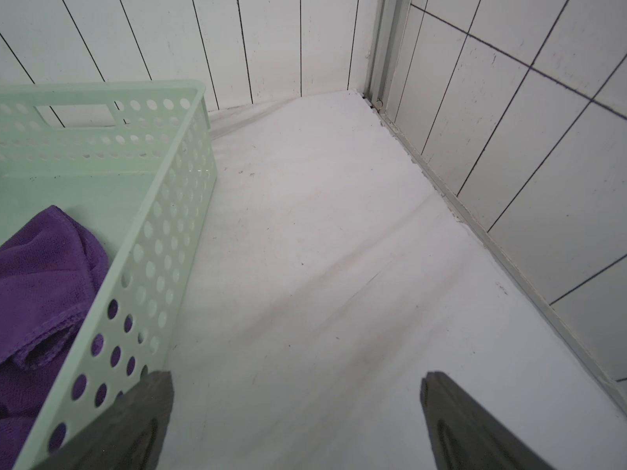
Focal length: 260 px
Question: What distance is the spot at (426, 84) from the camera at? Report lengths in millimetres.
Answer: approx. 348 millimetres

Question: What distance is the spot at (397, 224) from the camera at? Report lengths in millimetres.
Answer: approx. 243 millimetres

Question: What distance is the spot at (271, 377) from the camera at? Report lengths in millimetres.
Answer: approx. 163 millimetres

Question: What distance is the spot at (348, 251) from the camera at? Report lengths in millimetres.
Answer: approx. 222 millimetres

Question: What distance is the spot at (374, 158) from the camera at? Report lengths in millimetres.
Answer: approx. 305 millimetres

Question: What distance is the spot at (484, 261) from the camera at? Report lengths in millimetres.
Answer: approx. 222 millimetres

